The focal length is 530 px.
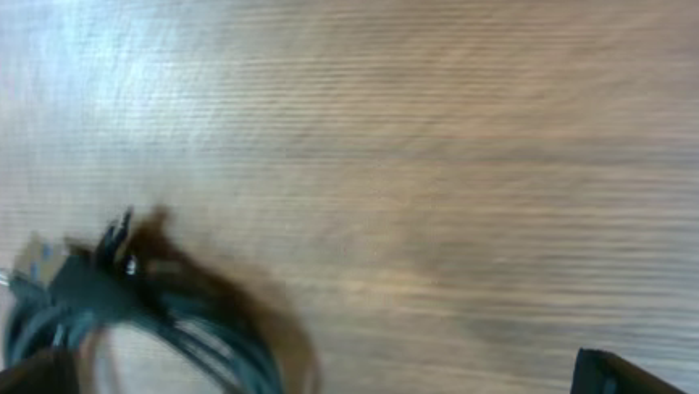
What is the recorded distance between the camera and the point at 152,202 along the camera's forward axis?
18.4 centimetres

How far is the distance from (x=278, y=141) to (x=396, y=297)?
0.065 meters

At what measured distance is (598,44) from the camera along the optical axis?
5.83 inches

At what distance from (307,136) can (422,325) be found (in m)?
0.074

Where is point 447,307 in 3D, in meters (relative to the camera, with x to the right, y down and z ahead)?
(0.032, 0.036, 0.174)

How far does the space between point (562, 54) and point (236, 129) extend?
0.103 metres

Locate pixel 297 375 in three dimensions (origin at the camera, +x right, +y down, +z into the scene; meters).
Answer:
(-0.019, 0.064, 0.190)

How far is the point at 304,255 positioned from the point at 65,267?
0.255 feet

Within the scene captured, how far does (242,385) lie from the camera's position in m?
0.188

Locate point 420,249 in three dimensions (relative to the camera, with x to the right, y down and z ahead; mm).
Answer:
(23, 17, 171)

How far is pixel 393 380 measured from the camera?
0.184 m

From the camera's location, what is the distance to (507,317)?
0.172 m

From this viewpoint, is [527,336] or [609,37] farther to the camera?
[527,336]

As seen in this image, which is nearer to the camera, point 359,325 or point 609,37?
point 609,37

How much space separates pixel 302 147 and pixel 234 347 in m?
0.074

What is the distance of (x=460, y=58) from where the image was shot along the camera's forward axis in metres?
0.155

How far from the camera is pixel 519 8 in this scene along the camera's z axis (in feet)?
0.490

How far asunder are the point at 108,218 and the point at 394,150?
0.352ft

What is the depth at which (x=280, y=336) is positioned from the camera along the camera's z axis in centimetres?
18.8

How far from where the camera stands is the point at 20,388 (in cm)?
7.6
